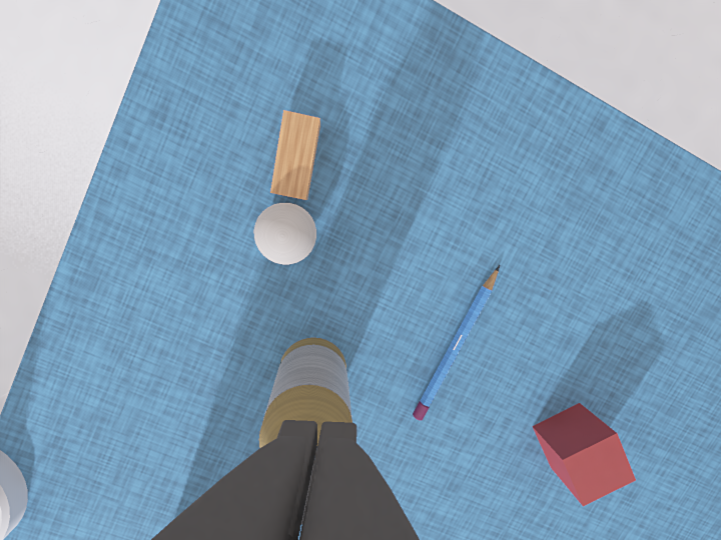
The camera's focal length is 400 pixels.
Q: distance between the cube located at <584, 453> and the block located at <295, 155> (centimetres)? Just the number.
Answer: 28.2
Q: distance between the spot at <85, 7> and the spot at <718, 510> (centimetres)? Just the number.
Answer: 119.9
Q: distance between the pencil located at <455, 346> and the ball located at <284, 233> (centimetres)? Just the number.
Answer: 15.0
Q: distance between the spot at <418, 402> and the bottle located at <308, 388> (centimetres)? Just the number.
Answer: 12.5
